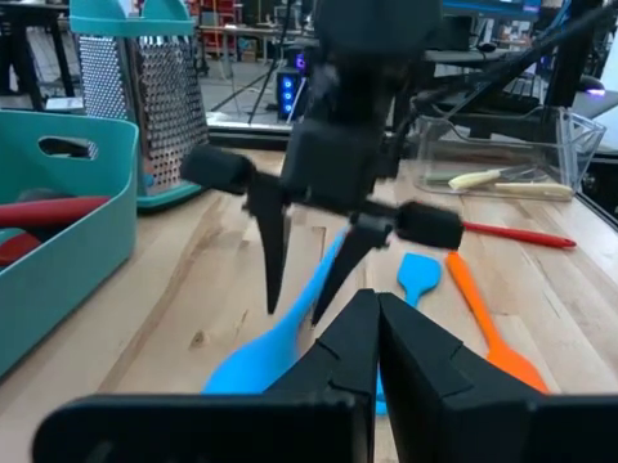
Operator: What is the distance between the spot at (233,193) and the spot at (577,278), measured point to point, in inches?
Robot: I get 12.9 in.
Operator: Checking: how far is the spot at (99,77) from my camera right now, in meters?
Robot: Approximately 0.451 m.
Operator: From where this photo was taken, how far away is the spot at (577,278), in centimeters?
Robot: The depth is 37.8 cm.
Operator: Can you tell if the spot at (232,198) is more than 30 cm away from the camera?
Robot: yep
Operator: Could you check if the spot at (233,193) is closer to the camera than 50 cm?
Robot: yep
